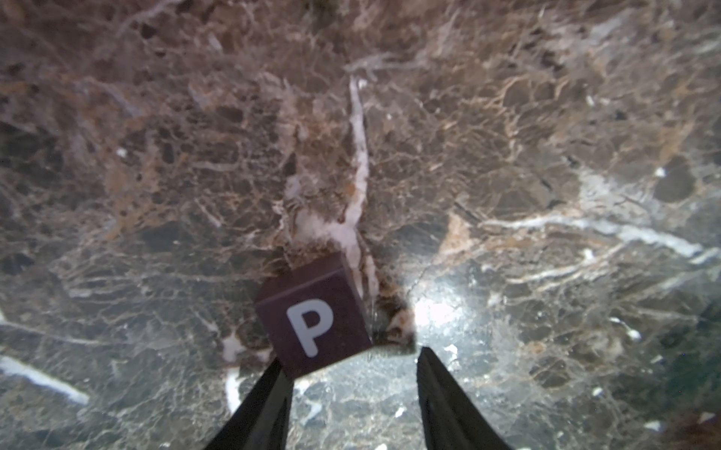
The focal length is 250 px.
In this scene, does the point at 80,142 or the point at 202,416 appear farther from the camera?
the point at 202,416

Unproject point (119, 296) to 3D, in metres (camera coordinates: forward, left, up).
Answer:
(0.086, 0.080, -0.025)

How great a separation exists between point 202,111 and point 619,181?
14.4 cm

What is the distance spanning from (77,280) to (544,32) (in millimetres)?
168

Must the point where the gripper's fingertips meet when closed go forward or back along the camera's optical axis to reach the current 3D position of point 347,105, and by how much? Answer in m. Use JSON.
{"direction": "back", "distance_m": 0.017}

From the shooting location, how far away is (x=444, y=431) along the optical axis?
7.0 centimetres

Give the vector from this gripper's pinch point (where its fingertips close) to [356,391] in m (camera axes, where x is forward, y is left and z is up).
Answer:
(0.008, -0.001, -0.015)

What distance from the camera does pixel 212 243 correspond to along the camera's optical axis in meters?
0.084

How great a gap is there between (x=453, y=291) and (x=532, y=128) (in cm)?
6.0

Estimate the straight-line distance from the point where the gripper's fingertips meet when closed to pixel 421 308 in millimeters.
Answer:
31

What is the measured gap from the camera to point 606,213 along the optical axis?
3.71 inches

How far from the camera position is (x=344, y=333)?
0.080 metres

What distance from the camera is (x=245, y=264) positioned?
0.087 meters

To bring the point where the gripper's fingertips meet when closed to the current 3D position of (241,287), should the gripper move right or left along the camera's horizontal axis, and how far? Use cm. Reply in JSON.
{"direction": "left", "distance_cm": 4.0}

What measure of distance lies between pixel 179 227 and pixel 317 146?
5.1cm

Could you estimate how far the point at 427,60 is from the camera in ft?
0.253

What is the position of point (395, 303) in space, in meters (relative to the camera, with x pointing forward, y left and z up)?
(0.095, -0.015, -0.030)

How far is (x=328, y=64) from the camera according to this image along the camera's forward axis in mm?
75

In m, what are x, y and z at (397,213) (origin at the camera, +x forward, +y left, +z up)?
(0.087, -0.015, 0.002)

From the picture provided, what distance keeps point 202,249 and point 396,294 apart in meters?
0.069

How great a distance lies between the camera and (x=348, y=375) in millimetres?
101

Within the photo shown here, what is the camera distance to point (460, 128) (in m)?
0.083

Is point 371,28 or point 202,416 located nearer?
point 371,28

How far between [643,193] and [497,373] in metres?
0.086
